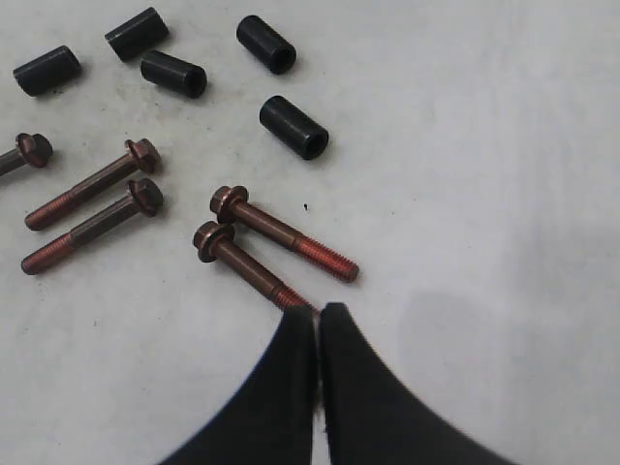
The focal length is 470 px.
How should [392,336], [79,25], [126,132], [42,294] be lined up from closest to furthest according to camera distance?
1. [392,336]
2. [42,294]
3. [126,132]
4. [79,25]

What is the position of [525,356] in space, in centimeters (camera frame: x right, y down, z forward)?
(7.7, 5.2, 17.2)

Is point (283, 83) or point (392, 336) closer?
point (392, 336)

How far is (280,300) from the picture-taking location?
19.4 centimetres

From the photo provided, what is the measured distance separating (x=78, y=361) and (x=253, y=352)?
7.9 centimetres

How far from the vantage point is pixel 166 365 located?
7.82 inches

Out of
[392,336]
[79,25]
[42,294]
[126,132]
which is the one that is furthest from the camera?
[79,25]

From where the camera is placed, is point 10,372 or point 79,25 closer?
point 10,372

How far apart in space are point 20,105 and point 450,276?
0.270 m

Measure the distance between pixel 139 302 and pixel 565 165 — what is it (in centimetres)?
19.4

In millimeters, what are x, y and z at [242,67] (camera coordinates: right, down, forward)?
(-39, -82, 267)

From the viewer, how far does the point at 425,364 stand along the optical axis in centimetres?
17.8

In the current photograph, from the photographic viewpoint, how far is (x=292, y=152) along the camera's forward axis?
0.768 ft

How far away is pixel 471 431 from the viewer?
0.165 m

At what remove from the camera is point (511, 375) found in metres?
0.170

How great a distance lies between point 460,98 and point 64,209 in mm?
203

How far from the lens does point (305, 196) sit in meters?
0.221

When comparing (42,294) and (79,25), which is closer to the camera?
(42,294)

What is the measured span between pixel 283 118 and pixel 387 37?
7.9 centimetres

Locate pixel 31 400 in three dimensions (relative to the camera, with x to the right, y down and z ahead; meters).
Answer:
(-0.119, 0.080, 0.203)

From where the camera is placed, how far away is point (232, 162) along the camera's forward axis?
0.239 metres

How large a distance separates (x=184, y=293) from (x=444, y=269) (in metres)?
0.113

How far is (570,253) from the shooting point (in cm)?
18.4
